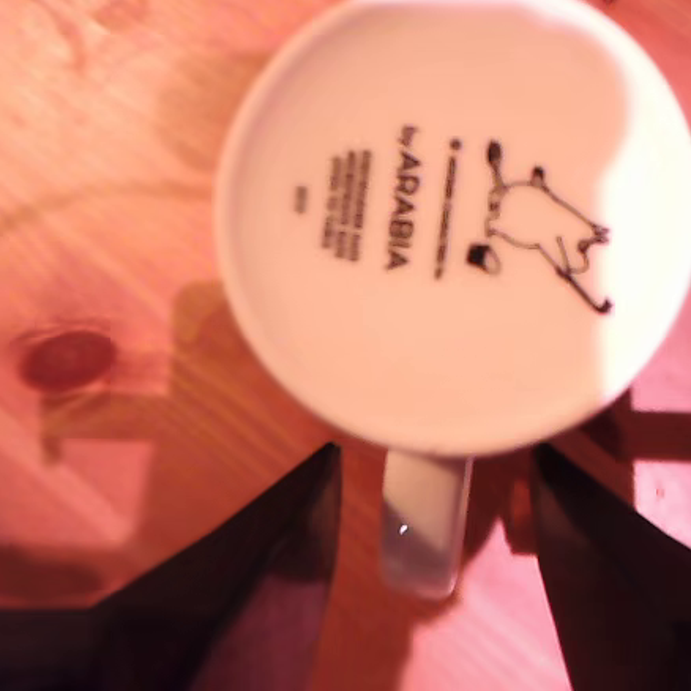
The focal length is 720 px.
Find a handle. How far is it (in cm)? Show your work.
Location: (422, 534)
Edges: (382, 521), (465, 529)
Size in the image = sqrt((465 - 382)**2 + (529 - 521)**2) = 83 px
Actual size ~ 1.5 cm
Depth = focal length * actual size / size in the image = 720 * 1.5 / 83 = 13.0 cm
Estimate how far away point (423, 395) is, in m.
0.10
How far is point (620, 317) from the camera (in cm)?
10.1
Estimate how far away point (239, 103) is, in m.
0.19
